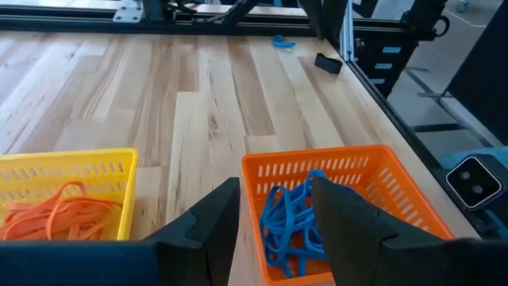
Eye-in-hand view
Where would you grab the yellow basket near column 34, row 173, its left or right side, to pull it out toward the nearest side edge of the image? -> Left
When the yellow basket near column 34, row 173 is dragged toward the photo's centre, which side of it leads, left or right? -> Right
